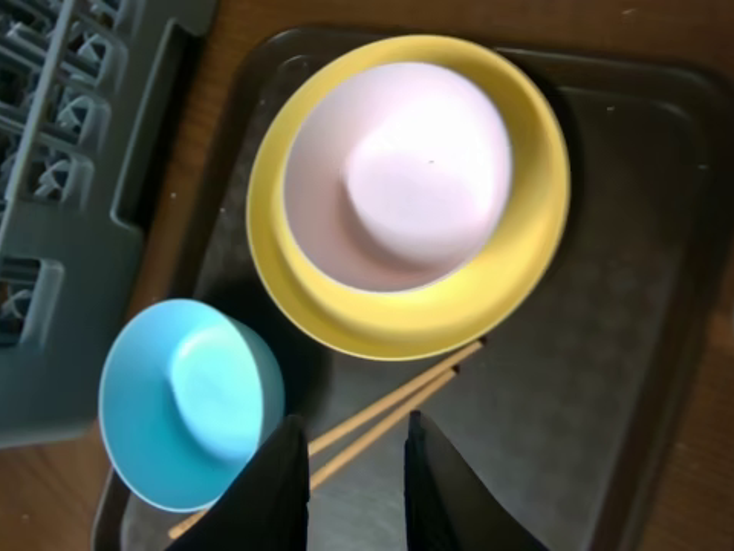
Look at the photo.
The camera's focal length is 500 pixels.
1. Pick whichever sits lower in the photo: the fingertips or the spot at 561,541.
The spot at 561,541.
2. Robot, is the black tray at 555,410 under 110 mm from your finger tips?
No.
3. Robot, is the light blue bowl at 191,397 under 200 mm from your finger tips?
No.
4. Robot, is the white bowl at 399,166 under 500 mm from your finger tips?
Yes.
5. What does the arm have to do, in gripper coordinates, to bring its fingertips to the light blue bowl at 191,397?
Left: 105 mm, down: 144 mm and forward: 198 mm.
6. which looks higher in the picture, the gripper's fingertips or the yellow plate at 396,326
The yellow plate at 396,326.
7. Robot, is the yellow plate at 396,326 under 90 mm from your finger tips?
No.
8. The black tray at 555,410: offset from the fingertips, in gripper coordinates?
Right: 106 mm, down: 97 mm and forward: 129 mm.
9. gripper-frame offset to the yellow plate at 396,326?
Right: 28 mm, down: 75 mm and forward: 175 mm.
